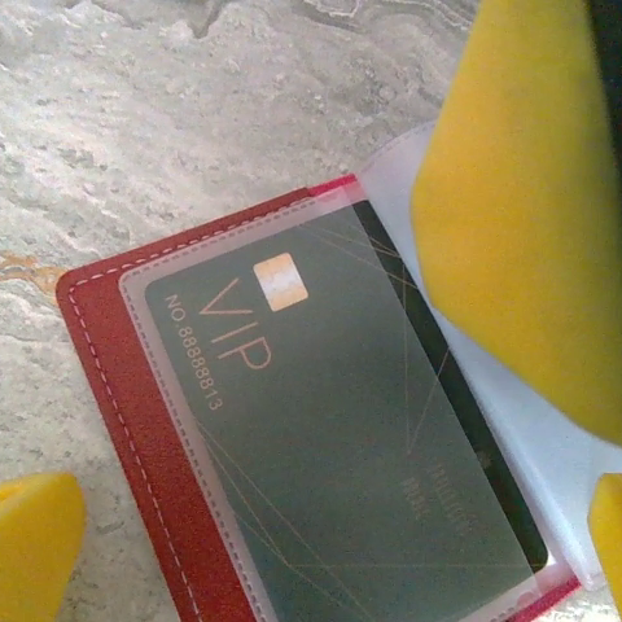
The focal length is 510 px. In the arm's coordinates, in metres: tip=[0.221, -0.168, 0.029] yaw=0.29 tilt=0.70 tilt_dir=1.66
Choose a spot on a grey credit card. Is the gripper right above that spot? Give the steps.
Grey credit card: at (364, 485)
Spot straight below the gripper: (324, 494)
Offset right in the image ≈ 0.009 m
Offset up in the image ≈ 0.002 m
Image right, in the arm's axes = (cos(yaw), sin(yaw)) = (cos(0.29), sin(0.29)) = (0.958, 0.286)
Image up, in the arm's axes = (-sin(yaw), cos(yaw)) = (-0.286, 0.958)
Move = offset right * image right + offset up * image up = 0.009 * (0.958, 0.286) + 0.002 * (-0.286, 0.958) = (0.008, 0.004) m
Goal = tip + move = (0.221, -0.168) + (0.008, 0.004) = (0.229, -0.164) m
Distance to move = sqrt(0.008^2 + 0.004^2) = 0.009 m
Lined up (within 0.02 m)? 0.009 < 0.02, so yes
